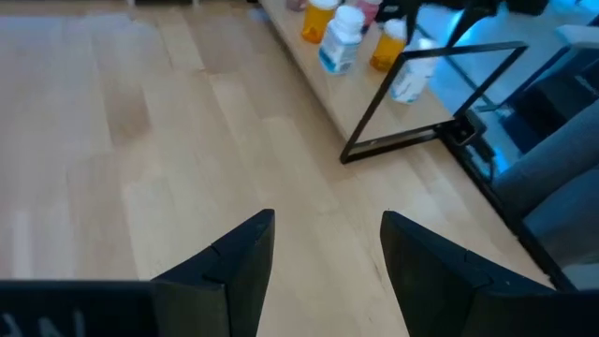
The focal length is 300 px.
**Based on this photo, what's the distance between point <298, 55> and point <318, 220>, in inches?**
10.4 inches

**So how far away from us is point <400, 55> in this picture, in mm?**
298 millimetres

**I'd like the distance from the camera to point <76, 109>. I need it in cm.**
39.4 centimetres

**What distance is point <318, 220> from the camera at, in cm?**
37.6 centimetres

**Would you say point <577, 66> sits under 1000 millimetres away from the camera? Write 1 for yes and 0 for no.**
0

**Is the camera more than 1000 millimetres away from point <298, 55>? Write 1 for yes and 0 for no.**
0

